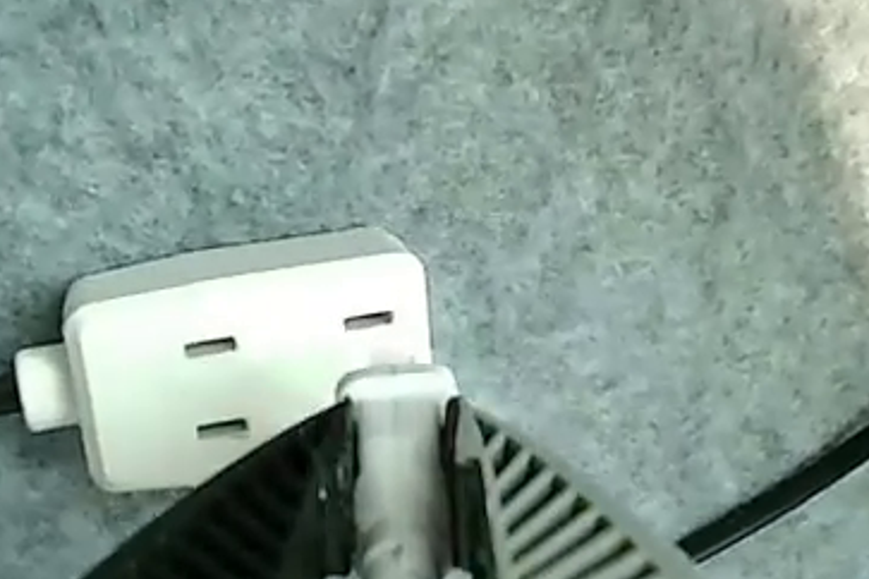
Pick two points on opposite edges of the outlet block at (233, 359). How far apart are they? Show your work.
True span ≈ 5.7 cm
Edges: (23, 406), (427, 316)
Span in the image = √((427 - 23)² + (406 - 316)²) = 414 px
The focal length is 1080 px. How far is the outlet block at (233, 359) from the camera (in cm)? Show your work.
Depth = focal length × true span / span in the image = 1080 × 5.7 / 414 = 14.9 cm
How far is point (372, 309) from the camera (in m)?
0.151
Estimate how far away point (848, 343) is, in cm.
20.6
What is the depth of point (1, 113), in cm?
14.4
